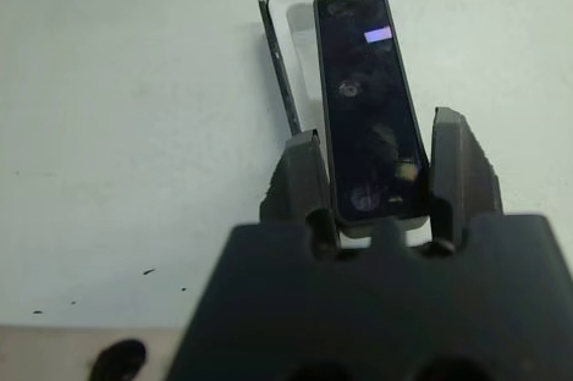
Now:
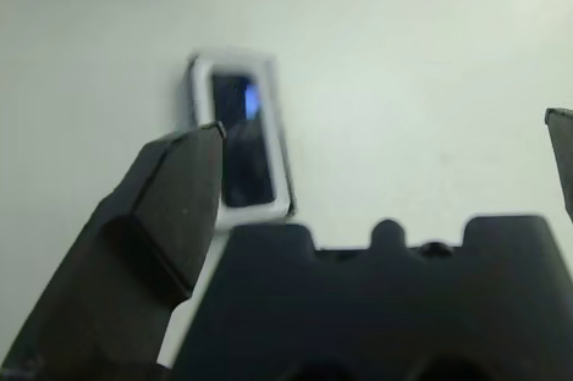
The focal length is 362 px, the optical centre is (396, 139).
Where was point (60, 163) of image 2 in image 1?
[140, 154]
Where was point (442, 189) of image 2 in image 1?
out of view
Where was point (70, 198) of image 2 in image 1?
[155, 197]
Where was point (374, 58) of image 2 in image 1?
out of view
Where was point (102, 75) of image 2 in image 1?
[174, 39]
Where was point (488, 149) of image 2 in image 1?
out of view
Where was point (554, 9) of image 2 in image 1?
out of view
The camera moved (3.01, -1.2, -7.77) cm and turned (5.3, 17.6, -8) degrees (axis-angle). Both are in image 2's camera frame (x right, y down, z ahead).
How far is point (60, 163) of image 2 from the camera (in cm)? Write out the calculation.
Match in image 1: (140, 154)
Lens distortion: small
With the camera's turn undone = (140, 154) rotated by (-5.3, -17.6, 8) degrees = (-86, 141)
Disparity in x = -86 - 60 = -146 px
Pixels from centre = -86 - 396 = -482 px
Depth = (focal length · move right - pixels from centre · move ahead) / disparity = (362 · 3.01 - (-482) · (-7.77)) / (-146) = (1089.62 - 3745.14) / (-146) = -2655.52 / (-146) = 18.2 cm
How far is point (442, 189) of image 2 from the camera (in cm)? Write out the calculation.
Match in image 1: out of view, so can't triangulate
Depth by eye ≈ 30.7 cm
